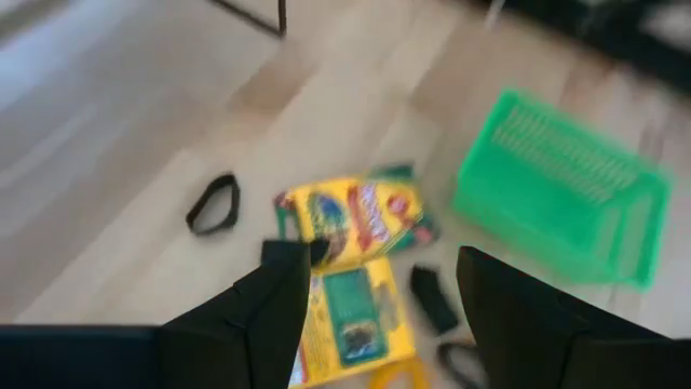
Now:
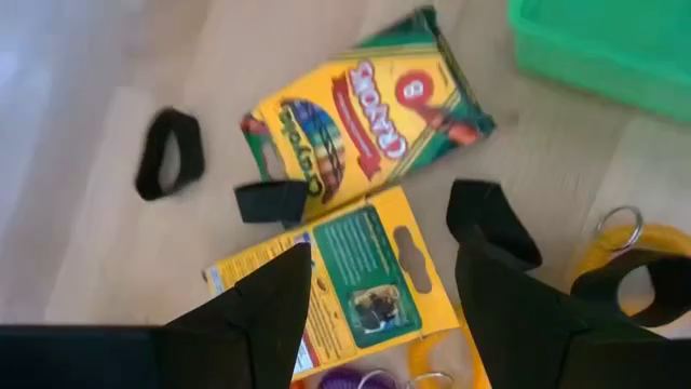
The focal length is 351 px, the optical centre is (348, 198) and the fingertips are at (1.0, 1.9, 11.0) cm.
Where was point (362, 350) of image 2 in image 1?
[344, 370]
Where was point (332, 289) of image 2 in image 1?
[328, 320]
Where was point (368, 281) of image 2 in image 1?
[356, 317]
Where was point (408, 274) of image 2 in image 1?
[384, 316]
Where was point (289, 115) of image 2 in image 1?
[314, 202]
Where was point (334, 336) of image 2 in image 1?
[324, 357]
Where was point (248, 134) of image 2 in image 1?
[277, 207]
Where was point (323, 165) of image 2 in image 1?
[332, 238]
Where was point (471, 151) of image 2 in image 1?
[425, 248]
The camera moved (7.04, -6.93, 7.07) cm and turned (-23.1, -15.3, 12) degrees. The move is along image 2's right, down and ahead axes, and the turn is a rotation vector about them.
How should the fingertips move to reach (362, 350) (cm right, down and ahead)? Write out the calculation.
Same point in image 1: (344, 370)
Lens distortion: small
Corrected for the turn = (344, 370) rotated by (23.1, 15.3, -12) degrees = (456, 208)
Disparity in y = 208 − 350 = -142 px
Pixels from centre = 208 − 198 = 10 px
Depth = (focal length × move down − pixels from centre × move ahead) / disparity = (351 × (-6.93) − 10 × 7.07) / (-142) = (-2432.43 − 70.7) / (-142) = -2503.13 / (-142) = 17.6 cm
Right of the camera = (x − centre x) × depth / focal length = (362 − 348) × 17.6 / 351 = 0.7 cm
Down from the camera = (y − centre y) × depth / focal length = (350 − 198) × 17.6 / 351 = 7.6 cm
Offset = (right, down, depth) − fingertips = (0.7, 7.6, 17.6) − (1.0, 1.9, 11.0) = (-0.3, 5.7, 6.6) cm
Is that point where the fingertips would close? no
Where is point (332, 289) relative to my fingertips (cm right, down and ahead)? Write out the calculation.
Same point in image 1: (328, 320)
Lens distortion: small
Corrected for the turn = (328, 320) rotated by (23.1, 15.3, -12) degrees = (433, 167)
Disparity in y = 167 − 289 = -122 px
Pixels from centre = 167 − 198 = -31 px
Depth = (focal length × move down − pixels from centre × move ahead) / disparity = (351 × (-6.93) − (-31) × 7.07) / (-122) = (-2432.43 − (-219.17)) / (-122) = -2213.26 / (-122) = 18.1 cm
Right of the camera = (x − centre x) × depth / focal length = (332 − 348) × 18.1 / 351 = -0.8 cm
Down from the camera = (y − centre y) × depth / focal length = (289 − 198) × 18.1 / 351 = 4.7 cm
Offset = (right, down, depth) − fingertips = (-0.8, 4.7, 18.1) − (1.0, 1.9, 11.0) = (-1.8, 2.8, 7.1) cm
Is that point where the fingertips would close? no
